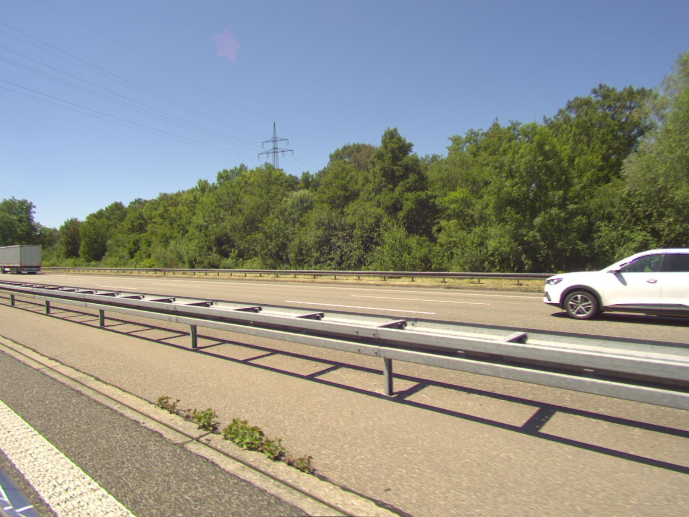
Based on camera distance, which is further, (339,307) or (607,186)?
(607,186)

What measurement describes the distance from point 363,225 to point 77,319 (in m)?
22.7

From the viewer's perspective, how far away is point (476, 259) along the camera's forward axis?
84.1ft

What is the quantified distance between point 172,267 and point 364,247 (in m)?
25.6

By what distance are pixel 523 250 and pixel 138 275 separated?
4130 cm

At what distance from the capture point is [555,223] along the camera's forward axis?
22.0 meters

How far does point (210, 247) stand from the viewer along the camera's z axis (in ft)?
143

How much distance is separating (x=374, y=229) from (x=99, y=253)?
52.6 meters

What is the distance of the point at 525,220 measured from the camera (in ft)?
81.8

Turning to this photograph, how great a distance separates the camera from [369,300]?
16314 mm

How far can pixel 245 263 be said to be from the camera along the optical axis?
4143 centimetres

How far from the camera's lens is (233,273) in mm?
35847

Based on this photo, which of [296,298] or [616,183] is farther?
[616,183]

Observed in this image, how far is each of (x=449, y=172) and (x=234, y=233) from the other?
27309mm

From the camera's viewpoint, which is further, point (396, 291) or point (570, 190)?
point (570, 190)

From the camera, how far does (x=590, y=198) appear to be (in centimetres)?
2465

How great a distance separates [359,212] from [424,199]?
522cm

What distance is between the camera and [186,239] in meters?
49.0

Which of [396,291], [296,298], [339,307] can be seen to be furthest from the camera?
[396,291]

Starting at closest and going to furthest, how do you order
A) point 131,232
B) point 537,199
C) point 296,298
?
point 296,298 → point 537,199 → point 131,232

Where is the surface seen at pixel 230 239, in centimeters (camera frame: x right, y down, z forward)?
(-1240, -197, 4625)

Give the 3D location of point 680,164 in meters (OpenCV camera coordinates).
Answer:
(16.44, -4.46, 21.58)

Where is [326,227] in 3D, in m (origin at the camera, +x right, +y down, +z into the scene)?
(-1.46, -2.34, 33.69)
